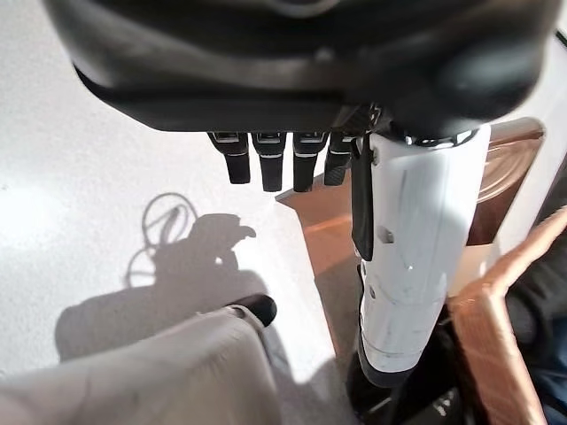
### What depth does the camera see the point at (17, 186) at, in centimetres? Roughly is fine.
48 centimetres

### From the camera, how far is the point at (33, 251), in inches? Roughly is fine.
18 inches

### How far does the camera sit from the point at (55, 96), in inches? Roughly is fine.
21 inches

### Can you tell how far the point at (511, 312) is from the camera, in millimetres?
210 millimetres

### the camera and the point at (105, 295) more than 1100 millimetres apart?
nope

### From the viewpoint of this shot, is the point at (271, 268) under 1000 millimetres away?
yep

